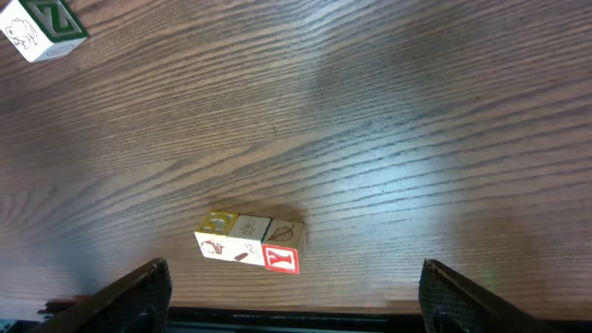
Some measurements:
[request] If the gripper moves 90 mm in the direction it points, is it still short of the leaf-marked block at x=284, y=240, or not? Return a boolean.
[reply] True
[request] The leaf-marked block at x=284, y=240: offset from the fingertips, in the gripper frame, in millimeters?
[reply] 8 left, then 85 down, then 123 forward
